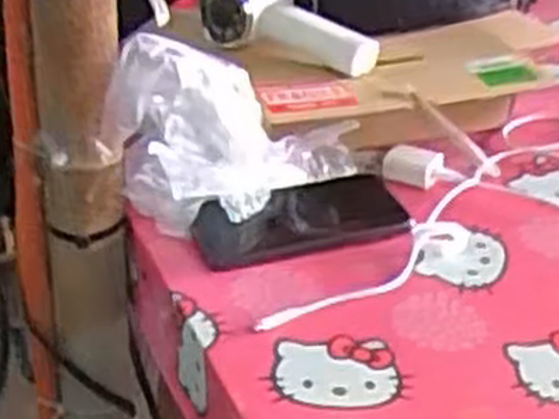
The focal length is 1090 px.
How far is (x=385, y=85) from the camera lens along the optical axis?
90.1 centimetres

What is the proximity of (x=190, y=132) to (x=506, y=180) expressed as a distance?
272mm

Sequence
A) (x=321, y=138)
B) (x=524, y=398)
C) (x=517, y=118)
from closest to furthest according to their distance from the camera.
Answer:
1. (x=524, y=398)
2. (x=321, y=138)
3. (x=517, y=118)

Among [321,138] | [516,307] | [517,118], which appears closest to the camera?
[516,307]

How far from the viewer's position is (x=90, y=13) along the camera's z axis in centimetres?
73.0

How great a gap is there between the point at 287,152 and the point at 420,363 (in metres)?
0.226

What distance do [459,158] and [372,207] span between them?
90mm

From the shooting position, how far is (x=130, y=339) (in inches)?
34.15

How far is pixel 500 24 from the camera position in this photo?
3.392 feet

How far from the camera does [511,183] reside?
0.909 metres

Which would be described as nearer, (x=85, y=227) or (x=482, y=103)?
(x=85, y=227)

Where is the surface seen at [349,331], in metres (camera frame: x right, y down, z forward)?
(0.047, 0.080, 0.719)

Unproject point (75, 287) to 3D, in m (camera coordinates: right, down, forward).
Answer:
(-0.161, 0.062, 0.862)

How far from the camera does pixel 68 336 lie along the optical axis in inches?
34.29

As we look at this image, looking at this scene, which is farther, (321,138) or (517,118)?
(517,118)

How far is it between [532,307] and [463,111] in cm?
23.3

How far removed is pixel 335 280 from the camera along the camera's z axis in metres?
0.770

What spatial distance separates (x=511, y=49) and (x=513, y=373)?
1.356 ft

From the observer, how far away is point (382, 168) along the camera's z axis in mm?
895

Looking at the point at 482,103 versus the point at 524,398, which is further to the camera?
the point at 482,103

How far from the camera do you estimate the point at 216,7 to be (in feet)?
3.132

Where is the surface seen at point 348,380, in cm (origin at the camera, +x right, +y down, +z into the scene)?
(4.3, 10.7, 68.0)

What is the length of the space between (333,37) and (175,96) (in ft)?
0.610
